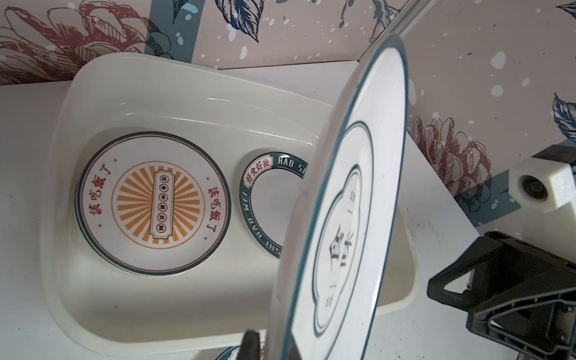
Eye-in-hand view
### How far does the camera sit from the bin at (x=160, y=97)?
43.1 centimeters.

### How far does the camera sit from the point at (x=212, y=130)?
49.3 centimeters.

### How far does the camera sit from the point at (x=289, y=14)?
59.5 centimeters.

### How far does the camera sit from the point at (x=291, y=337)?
7.6 centimeters.

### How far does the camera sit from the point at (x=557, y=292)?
23.3 centimeters.

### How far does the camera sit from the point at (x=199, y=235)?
38.9 centimeters.

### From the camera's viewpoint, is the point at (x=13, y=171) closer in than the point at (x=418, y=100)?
Yes

